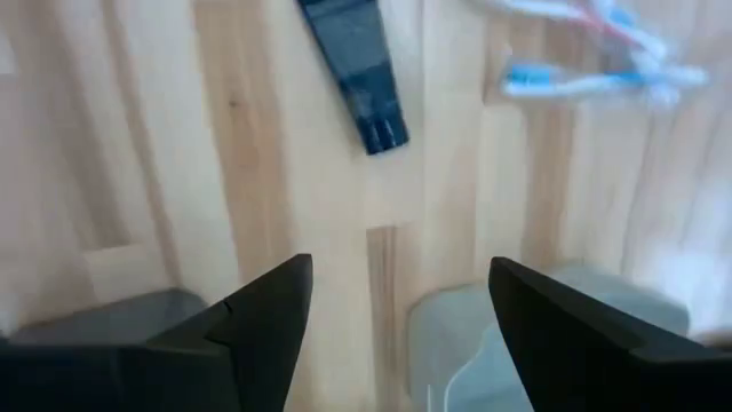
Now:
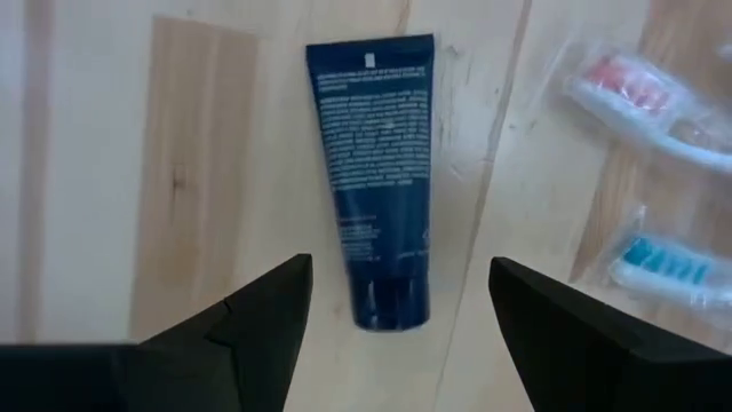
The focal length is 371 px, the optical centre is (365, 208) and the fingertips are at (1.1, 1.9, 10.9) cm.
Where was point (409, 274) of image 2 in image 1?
[392, 114]
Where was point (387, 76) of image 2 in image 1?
out of view
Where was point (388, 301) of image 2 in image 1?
[384, 131]
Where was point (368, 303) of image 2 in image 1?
[374, 138]
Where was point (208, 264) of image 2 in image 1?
[265, 153]
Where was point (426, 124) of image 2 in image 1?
[379, 22]
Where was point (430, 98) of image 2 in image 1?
[376, 4]
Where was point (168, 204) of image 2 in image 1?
[230, 120]
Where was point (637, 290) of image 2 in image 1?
[520, 99]
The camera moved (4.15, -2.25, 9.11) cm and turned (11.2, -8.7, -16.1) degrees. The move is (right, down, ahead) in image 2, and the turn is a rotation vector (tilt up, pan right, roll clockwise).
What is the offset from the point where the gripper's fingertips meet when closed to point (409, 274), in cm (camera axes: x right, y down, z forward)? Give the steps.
Same point in image 1: (392, 114)
Lens distortion: small
Without the rotation = (392, 114) rotated by (-11.2, 8.7, 16.1) degrees = (463, 205)
Parallax in y = 205 - 274 = -69 px
Pixels from centre = 205 - 208 = -3 px
Depth = (focal length · move down - pixels from centre · move ahead) / parallax = (371 · (-2.25) - (-3) · 9.11) / (-69) = (-834.75 - (-27.33)) / (-69) = -807.42 / (-69) = 11.7 cm
Right of the camera = (x - centre x) · depth / focal length = (409 - 365) · 11.7 / 371 = 1.4 cm
Down from the camera = (y - centre y) · depth / focal length = (274 - 208) · 11.7 / 371 = 2.1 cm
From the fingertips = (right, down, depth) - fingertips = (1.4, 2.1, 11.7) - (1.1, 1.9, 10.9) = (0.3, 0.2, 0.8) cm
Between the fingers? maybe
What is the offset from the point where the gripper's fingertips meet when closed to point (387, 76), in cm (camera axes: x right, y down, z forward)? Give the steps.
Same point in image 1: out of view, so can't triangulate
Estimated depth ≈ 12.3 cm
Right of the camera = (x - centre x) · depth / focal length = (387 - 365) · 12.3 / 371 = 0.7 cm
Down from the camera = (y - centre y) · depth / focal length = (76 - 208) · 12.3 / 371 = -4.4 cm
From the fingertips = (right, down, depth) - fingertips = (0.7, -4.4, 12.3) - (1.1, 1.9, 10.9) = (-0.4, -6.3, 1.4) cm
Between the fingers? no
